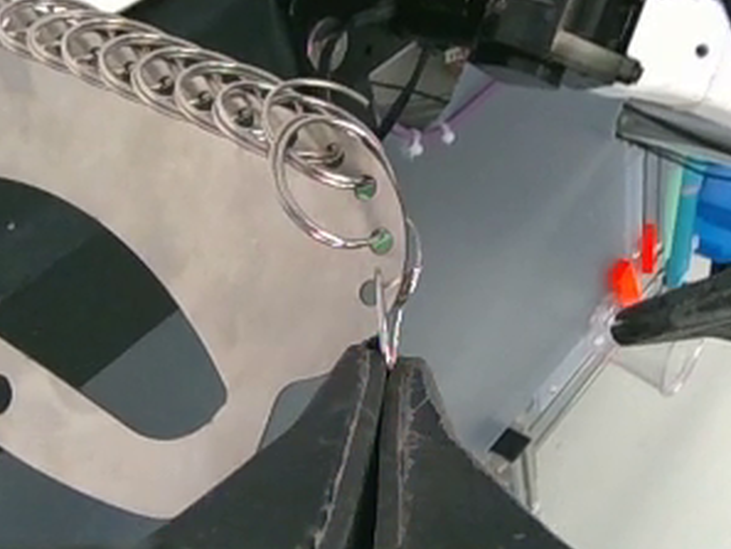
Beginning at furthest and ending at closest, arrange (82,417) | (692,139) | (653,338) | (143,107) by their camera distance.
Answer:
(692,139) → (82,417) → (143,107) → (653,338)

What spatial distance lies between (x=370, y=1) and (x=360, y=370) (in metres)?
0.432

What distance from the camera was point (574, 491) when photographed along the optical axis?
2606 mm

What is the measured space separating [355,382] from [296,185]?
4.6cm

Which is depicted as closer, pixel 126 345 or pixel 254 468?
pixel 254 468

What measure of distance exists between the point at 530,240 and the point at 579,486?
6.421 feet

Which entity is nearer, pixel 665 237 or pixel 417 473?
pixel 417 473

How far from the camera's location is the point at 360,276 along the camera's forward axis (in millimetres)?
156

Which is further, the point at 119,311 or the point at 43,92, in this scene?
the point at 119,311

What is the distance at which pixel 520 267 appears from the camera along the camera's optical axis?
0.800 m

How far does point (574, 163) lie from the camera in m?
0.810

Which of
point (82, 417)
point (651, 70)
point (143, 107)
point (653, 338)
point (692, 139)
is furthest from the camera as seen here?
point (692, 139)

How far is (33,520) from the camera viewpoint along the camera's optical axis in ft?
1.621

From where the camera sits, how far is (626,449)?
2.656 m

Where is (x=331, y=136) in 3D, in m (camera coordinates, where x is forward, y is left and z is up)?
(0.157, 0.005, 0.022)

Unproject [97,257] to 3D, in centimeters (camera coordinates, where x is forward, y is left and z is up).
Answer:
(46.5, 12.6, 0.8)

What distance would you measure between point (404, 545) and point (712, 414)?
280.6cm

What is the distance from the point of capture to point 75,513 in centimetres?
51.4

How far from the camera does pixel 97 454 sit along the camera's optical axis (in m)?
0.198

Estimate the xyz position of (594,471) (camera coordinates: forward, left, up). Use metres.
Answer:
(2.633, -0.630, -0.540)

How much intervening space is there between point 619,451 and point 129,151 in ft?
8.641

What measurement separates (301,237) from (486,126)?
54.1 cm

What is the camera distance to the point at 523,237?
0.786 m
